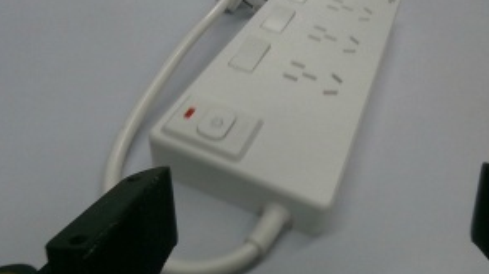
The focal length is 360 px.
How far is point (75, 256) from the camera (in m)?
0.061
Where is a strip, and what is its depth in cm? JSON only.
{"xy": [283, 94], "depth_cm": 18.4}
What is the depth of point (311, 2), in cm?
24.8
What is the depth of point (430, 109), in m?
0.238
